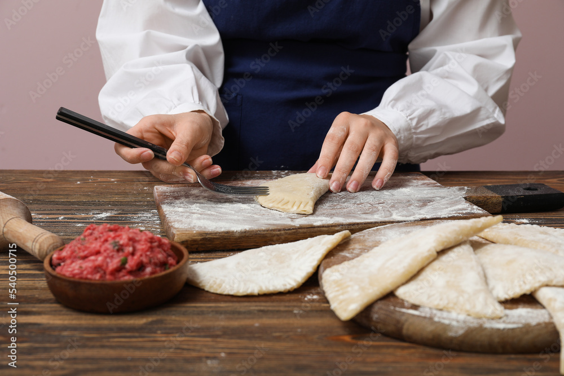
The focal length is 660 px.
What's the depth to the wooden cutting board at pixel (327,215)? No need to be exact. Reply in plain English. Its depth is about 63 cm.
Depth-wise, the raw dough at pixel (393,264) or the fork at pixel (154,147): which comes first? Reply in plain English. Looks like the raw dough.
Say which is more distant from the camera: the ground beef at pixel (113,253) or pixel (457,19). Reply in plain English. It's pixel (457,19).
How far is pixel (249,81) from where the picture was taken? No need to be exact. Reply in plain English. I'd say 85 cm.
